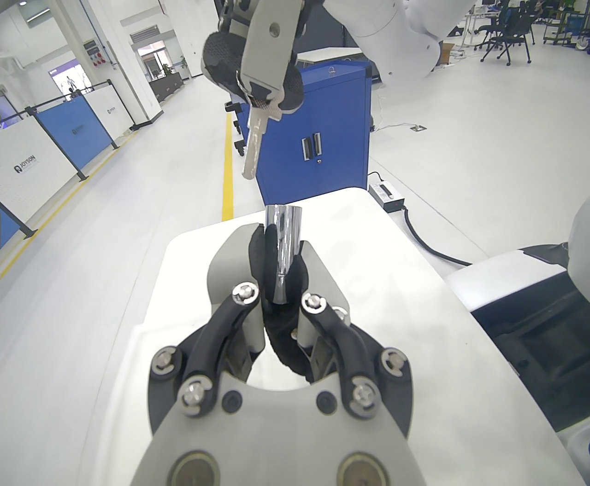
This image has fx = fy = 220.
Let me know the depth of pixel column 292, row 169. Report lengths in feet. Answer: It's about 3.8 feet away.
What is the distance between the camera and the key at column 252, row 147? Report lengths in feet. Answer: 0.4 feet from the camera.
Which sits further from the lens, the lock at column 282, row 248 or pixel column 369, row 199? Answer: Pixel column 369, row 199 lies farther out.
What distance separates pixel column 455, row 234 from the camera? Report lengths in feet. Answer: That's 3.9 feet.
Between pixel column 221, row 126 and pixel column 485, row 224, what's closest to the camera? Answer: Pixel column 485, row 224, it seems.
